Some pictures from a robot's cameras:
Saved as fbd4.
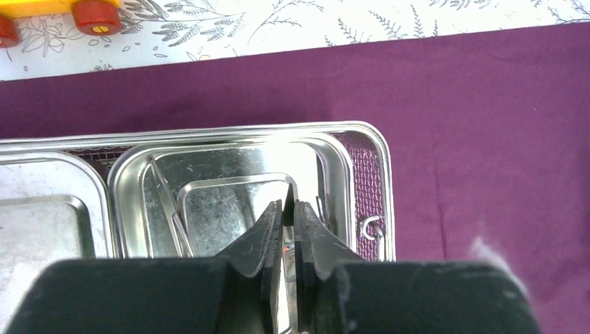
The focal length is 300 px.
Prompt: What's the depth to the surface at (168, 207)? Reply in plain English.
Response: The surface at (168, 207) sits about 0.232 m away.

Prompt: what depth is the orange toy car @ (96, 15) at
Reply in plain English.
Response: I'd say 0.193 m.

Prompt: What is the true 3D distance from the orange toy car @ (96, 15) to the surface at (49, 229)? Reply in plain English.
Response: I get 0.151 m.

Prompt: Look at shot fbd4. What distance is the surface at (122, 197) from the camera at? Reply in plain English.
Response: Approximately 0.191 m.

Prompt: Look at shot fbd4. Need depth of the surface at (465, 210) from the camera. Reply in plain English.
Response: Roughly 0.298 m from the viewpoint.

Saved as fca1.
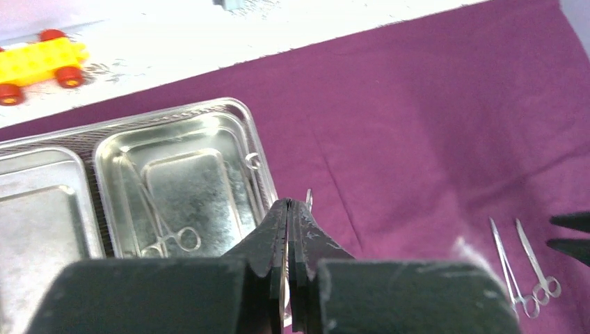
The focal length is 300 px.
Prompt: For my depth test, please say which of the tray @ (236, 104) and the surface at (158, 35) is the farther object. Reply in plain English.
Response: The more distant is the surface at (158, 35).

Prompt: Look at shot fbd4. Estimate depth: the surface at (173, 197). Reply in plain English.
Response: Close to 0.232 m.

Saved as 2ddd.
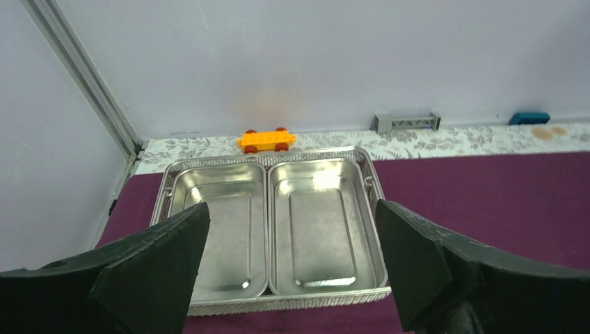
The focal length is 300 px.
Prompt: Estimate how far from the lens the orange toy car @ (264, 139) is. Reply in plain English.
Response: Roughly 0.609 m.

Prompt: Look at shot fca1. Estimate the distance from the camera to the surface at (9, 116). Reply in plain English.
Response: About 0.336 m from the camera.

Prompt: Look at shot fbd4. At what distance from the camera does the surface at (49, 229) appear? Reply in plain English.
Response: That's 0.209 m.

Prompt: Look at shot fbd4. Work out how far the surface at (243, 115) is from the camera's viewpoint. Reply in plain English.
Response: 0.241 m, roughly.

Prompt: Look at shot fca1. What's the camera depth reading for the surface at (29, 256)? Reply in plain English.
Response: 0.314 m from the camera.

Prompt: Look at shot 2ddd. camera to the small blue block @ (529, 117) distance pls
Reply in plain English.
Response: Roughly 0.651 m.

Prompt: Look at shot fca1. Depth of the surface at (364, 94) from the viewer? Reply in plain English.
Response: Maybe 0.441 m.

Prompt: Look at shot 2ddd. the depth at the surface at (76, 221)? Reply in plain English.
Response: Estimated at 0.498 m.

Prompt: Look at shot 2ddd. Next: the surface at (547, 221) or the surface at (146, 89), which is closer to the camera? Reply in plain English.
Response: the surface at (547, 221)

